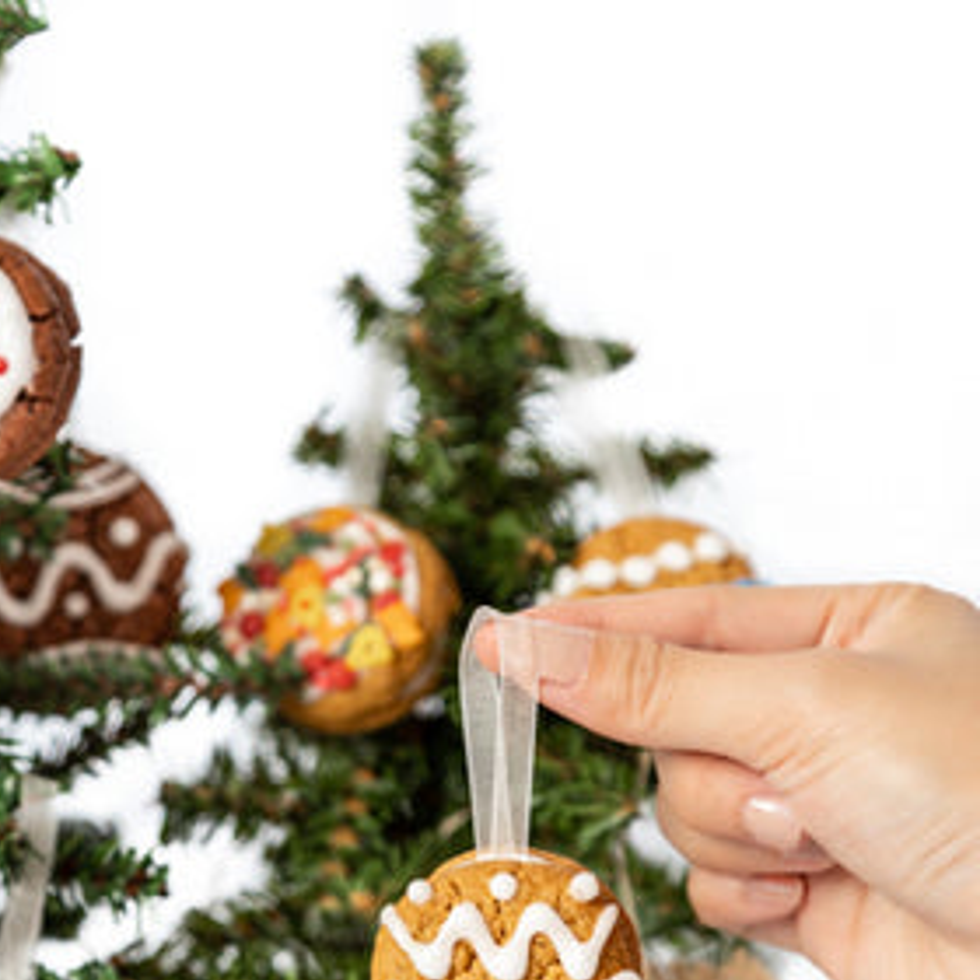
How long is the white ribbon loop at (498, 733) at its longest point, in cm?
Taking its longest dimension, the white ribbon loop at (498, 733) measures about 4.8 cm.
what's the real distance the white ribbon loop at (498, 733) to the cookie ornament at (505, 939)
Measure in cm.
The Euclidean distance from the white ribbon loop at (498, 733) to the cookie ornament at (505, 939) measures 4.0 cm.
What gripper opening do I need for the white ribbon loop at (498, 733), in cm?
To fit around the white ribbon loop at (498, 733), the fingers should spread 1.3 cm.
